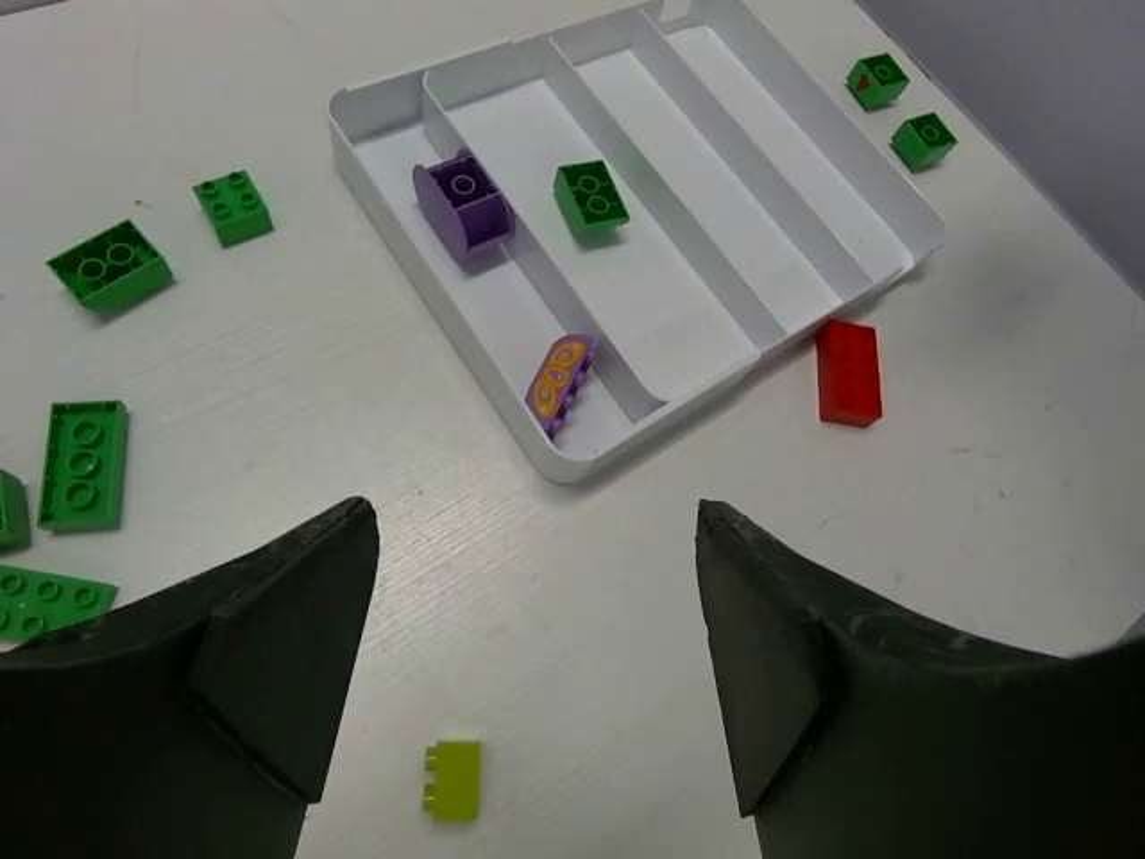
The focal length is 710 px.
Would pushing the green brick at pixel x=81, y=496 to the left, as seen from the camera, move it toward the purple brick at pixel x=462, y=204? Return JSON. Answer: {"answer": "no"}
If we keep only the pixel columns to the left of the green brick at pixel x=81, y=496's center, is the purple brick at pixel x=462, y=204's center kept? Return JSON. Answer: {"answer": "no"}
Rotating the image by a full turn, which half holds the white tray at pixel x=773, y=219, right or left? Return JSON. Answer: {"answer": "right"}
